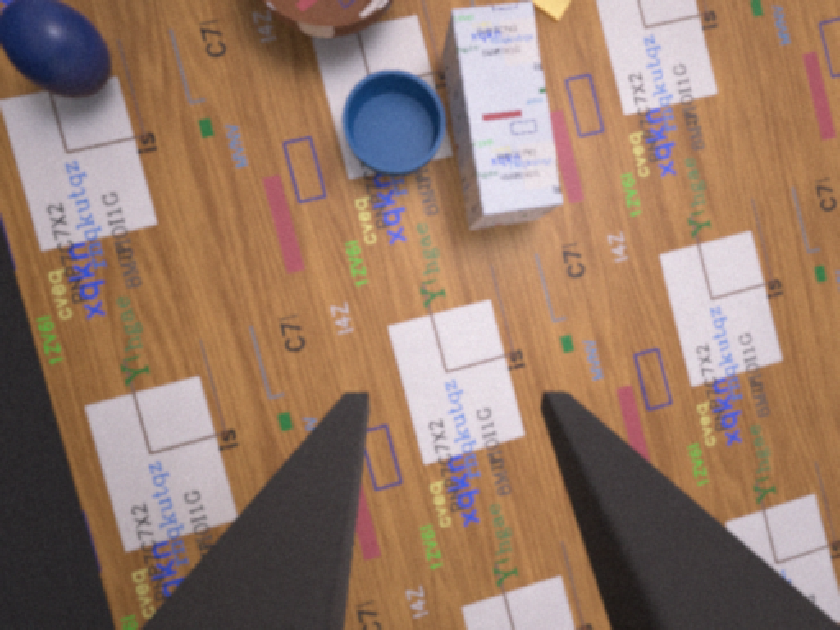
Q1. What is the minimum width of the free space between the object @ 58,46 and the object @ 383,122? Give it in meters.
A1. 0.16

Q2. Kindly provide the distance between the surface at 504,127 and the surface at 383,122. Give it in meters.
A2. 0.09

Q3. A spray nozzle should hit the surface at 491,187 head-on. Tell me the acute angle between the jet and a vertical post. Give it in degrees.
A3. 0

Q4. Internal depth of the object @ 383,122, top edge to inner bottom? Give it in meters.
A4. 0.02

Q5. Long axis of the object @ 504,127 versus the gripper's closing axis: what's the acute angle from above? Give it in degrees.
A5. 81

